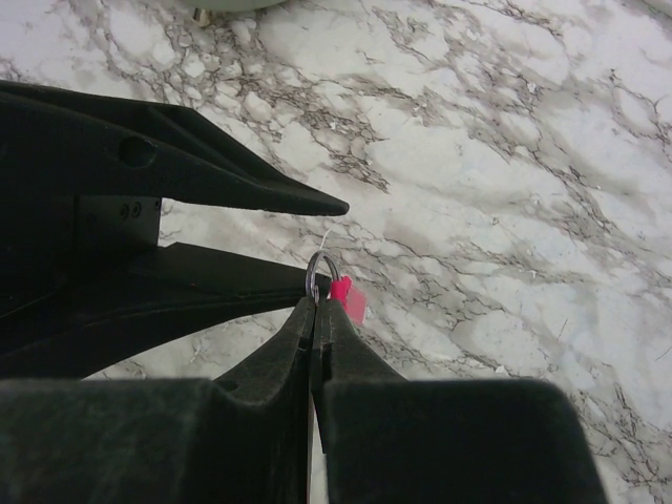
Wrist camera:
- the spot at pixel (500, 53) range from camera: 43.0 cm.
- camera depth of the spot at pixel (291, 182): 15.9 cm.
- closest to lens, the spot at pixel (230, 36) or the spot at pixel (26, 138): The spot at pixel (26, 138).
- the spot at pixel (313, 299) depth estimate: 14.1 cm.
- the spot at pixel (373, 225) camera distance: 39.2 cm.
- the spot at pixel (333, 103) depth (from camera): 42.9 cm.
